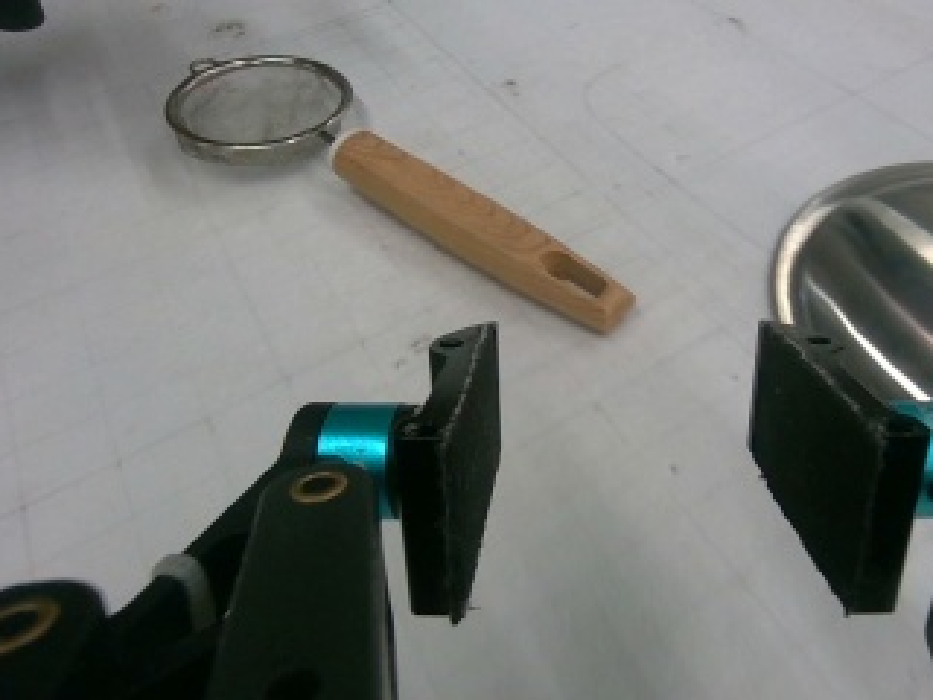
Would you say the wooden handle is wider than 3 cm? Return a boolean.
false
